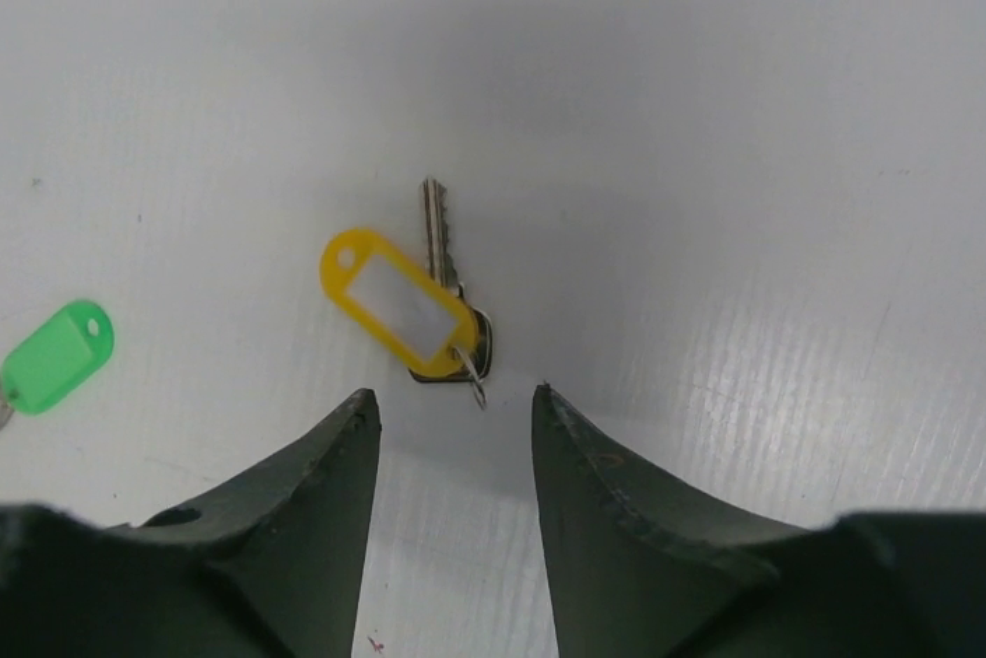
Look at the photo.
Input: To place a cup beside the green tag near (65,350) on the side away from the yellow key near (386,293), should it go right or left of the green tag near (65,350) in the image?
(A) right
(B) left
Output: B
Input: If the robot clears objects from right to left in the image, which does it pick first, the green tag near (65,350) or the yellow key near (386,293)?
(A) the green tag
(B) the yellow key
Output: B
